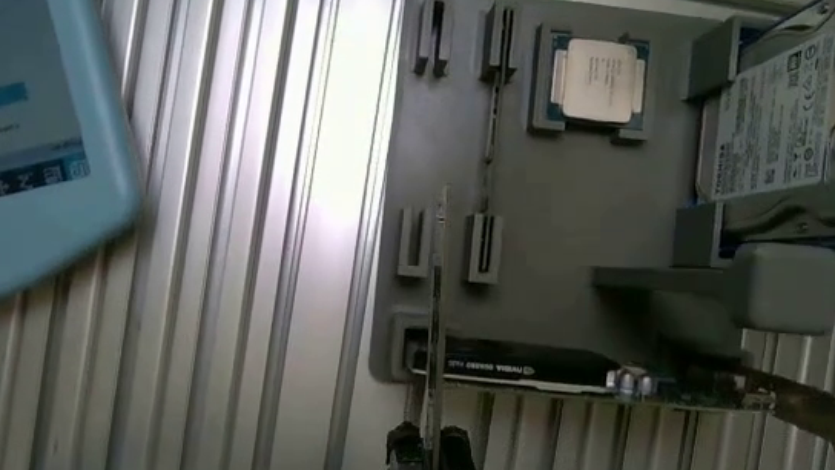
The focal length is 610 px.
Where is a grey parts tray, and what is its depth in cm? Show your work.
Location: (585, 195)
Edge pixels: (388, 180), (674, 214)
Apparent size = √((674 − 388)² + (214 − 180)²) = 288 px
Actual size ≈ 15.9 cm
Distance = focal length × actual size / apparent size = 610 × 15.9 / 288 = 33.7 cm
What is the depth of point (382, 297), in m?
0.326
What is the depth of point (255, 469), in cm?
33.0
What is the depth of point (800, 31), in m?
0.258
